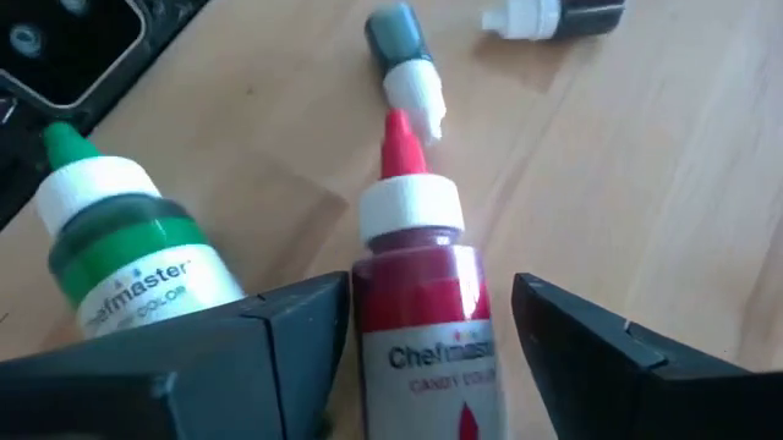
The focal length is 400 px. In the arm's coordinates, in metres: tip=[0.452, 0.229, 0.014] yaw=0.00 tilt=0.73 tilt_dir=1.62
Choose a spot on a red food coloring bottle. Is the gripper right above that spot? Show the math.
Red food coloring bottle: pixel (421, 281)
Going straight down, the gripper lands at: (437, 287)
Error right in the image ≈ -0.004 m
Error up in the image ≈ -0.002 m
Image right, in the arm's axes = (cos(yaw), sin(yaw)) = (cos(0.00), sin(0.00)) = (1.000, 0.000)
Image up, in the arm's axes = (-sin(yaw), cos(yaw)) = (0.000, 1.000)
Move = error right × image right + error up × image up = -0.004 × (1.000, 0.000) + (-0.002) × (0.000, 1.000) = (-0.004, -0.002) m
New position = tip + move = (0.452, 0.229) + (-0.004, -0.002) = (0.448, 0.227) m
Length of the move = √((-0.004)² + (-0.002)²) = 0.004 m
Lined up (within 0.02 m)? 0.004 < 0.02, so yes
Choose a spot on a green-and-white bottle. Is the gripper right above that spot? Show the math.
Green-and-white bottle: pixel (116, 245)
Going straight down, the gripper lands at: (437, 287)
Error right in the image ≈ -0.076 m
Error up in the image ≈ 0.006 m
Image right, in the arm's axes = (cos(yaw), sin(yaw)) = (cos(0.00), sin(0.00)) = (1.000, 0.000)
Image up, in the arm's axes = (-sin(yaw), cos(yaw)) = (0.000, 1.000)
Move = error right × image right + error up × image up = -0.076 × (1.000, 0.000) + 0.006 × (0.000, 1.000) = (-0.076, 0.006) m
New position = tip + move = (0.452, 0.229) + (-0.076, 0.006) = (0.376, 0.235) m
Length of the move = √((-0.076)² + 0.006²) = 0.076 m
Lined up (within 0.02 m)? 0.076 ≥ 0.02, so no
